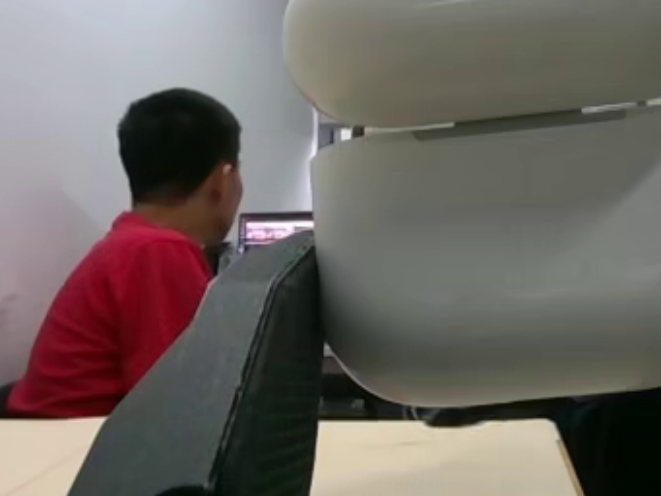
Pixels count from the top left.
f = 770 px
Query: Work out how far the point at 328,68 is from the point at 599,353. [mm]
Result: Around 45 mm.
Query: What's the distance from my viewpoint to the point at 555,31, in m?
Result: The point at 555,31 sits about 0.079 m away.
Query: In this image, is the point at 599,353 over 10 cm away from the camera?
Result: No
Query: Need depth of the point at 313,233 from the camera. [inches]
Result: Roughly 3.8 in from the viewpoint.
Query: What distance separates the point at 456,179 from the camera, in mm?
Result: Maybe 89 mm.
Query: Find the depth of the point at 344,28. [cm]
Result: 8.3 cm from the camera.
